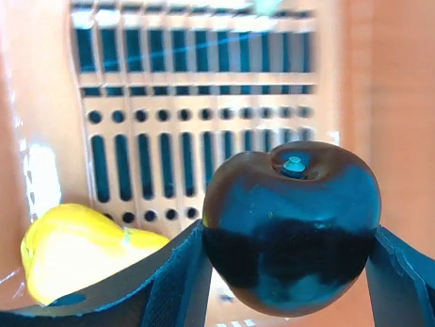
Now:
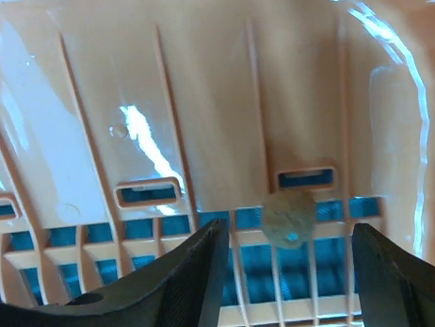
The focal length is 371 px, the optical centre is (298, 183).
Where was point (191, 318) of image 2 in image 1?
on the gripper
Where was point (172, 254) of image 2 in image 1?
on the gripper
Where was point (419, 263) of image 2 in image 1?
on the gripper
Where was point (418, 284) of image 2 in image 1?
on the gripper
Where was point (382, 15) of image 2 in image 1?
out of view
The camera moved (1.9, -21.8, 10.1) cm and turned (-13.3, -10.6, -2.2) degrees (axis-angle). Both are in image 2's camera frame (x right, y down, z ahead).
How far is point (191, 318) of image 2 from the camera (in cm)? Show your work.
Same point in image 1: it moves with the camera, so can't triangulate
Depth: about 9.7 cm
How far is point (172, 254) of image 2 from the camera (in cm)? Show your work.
Same point in image 1: it moves with the camera, so can't triangulate
Depth: about 10.4 cm
